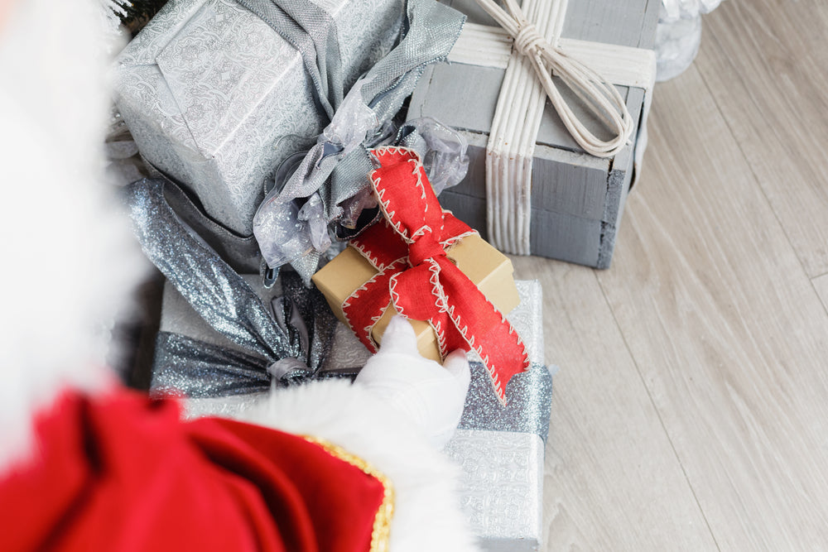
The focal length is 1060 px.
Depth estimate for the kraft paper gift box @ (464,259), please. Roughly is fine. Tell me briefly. Looking through the camera, the kraft paper gift box @ (464,259) is about 0.84 metres away.
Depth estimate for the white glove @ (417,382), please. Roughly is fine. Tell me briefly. Looking through the camera, the white glove @ (417,382) is about 0.76 metres away.
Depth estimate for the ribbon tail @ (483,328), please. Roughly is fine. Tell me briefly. Looking through the camera, the ribbon tail @ (483,328) is about 0.82 metres away.
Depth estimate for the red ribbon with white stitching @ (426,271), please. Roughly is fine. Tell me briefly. Looking through the camera, the red ribbon with white stitching @ (426,271) is about 0.80 metres away.
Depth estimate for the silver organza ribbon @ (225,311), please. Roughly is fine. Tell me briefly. Looking through the camera, the silver organza ribbon @ (225,311) is about 0.86 metres away.
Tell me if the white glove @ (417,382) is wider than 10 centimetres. no
